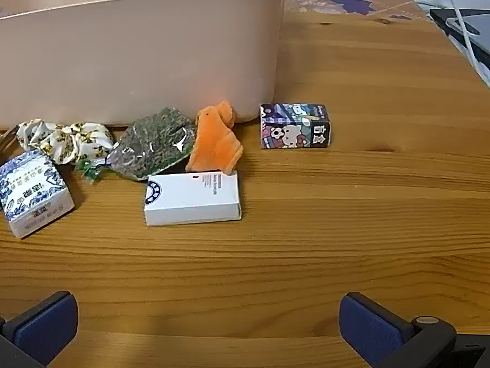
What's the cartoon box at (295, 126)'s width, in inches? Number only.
1.3

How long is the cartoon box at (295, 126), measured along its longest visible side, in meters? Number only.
0.053

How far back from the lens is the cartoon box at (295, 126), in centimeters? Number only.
28.8

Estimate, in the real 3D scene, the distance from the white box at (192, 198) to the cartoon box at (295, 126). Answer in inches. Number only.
3.7

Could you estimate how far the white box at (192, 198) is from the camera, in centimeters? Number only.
25.5

